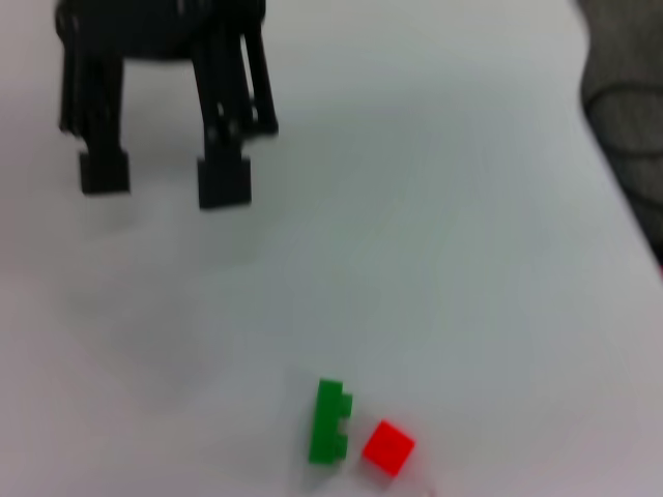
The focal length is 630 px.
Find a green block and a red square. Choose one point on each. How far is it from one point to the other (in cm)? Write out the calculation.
Green block: pixel (335, 404), depth: about 24.4 cm
Red square: pixel (387, 449), depth: about 24.1 cm
Difference across the image: about 2.6 cm
Depth difference = 24.4 - 24.1 = 0.3 cm
Total distance = sqrt(difference across the image^2 + depth difference^2) = sqrt(2.6^2 + 0.3^2) = 2.6 cm
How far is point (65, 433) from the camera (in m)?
0.259
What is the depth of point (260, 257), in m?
0.285
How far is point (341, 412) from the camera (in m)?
0.247
